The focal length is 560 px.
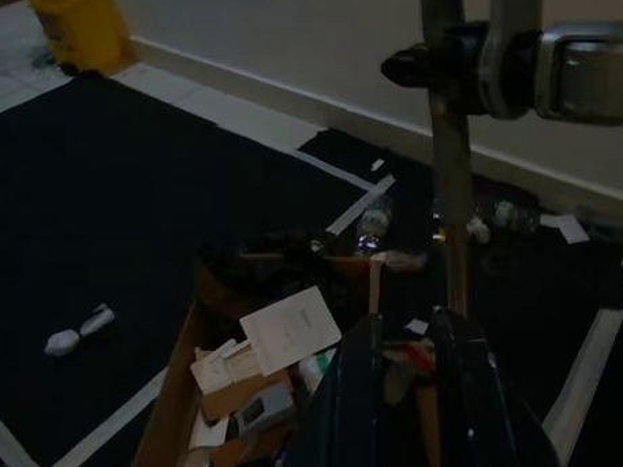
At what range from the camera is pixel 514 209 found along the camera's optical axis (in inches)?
40.55

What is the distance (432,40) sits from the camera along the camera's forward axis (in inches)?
14.91

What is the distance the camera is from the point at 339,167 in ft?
4.068

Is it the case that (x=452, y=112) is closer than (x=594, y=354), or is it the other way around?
(x=452, y=112)

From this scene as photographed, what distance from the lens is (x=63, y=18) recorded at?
5.189ft

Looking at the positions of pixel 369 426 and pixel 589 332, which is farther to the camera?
pixel 589 332

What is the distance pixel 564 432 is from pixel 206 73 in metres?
1.263

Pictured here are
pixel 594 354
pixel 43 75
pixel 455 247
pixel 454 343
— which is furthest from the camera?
pixel 43 75

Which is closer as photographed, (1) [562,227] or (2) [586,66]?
(2) [586,66]

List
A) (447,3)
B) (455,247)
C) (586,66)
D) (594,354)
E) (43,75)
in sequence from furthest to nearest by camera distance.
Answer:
(43,75), (594,354), (455,247), (447,3), (586,66)

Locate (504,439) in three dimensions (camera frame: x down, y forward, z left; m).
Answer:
(0.028, 0.074, -0.027)

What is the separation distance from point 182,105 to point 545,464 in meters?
1.538

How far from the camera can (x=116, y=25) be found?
5.553 feet

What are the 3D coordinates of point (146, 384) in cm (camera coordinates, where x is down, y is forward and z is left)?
(22.9, 86.2, 24.9)

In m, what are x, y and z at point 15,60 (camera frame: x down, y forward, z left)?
(-0.550, 1.807, 0.938)

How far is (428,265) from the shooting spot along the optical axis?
0.991 meters

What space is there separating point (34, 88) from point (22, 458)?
3.910ft

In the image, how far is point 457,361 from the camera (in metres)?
0.089

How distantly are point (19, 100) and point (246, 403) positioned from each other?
1.300 m

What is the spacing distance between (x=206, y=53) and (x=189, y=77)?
122 millimetres

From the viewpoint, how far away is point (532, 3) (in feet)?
1.094

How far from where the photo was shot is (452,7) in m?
0.373

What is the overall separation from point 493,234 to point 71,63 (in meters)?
1.349
